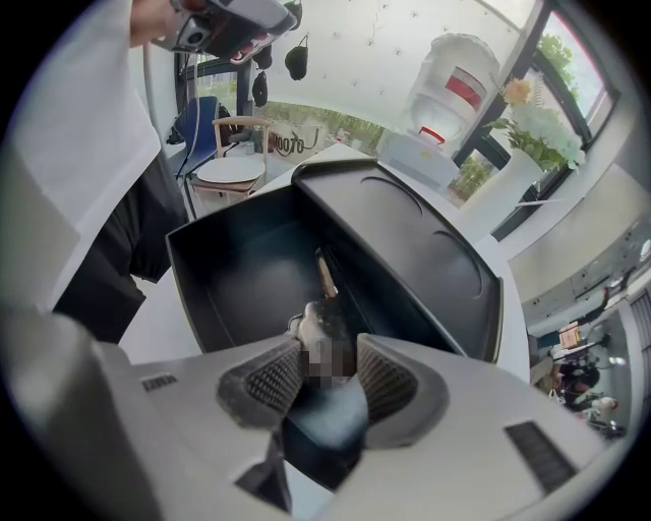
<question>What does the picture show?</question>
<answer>A gripper reaches into a dark box on a white table, with a water jug and a vase of flowers behind it and a person standing at the left.</answer>
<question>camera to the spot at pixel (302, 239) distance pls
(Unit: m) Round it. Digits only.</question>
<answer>0.18</answer>
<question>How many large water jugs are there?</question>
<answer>One</answer>
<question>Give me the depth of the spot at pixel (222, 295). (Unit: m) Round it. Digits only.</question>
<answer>0.13</answer>
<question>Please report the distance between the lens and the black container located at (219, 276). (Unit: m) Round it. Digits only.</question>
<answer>0.13</answer>
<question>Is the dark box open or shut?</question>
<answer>Open, with its lid pushed aside</answer>
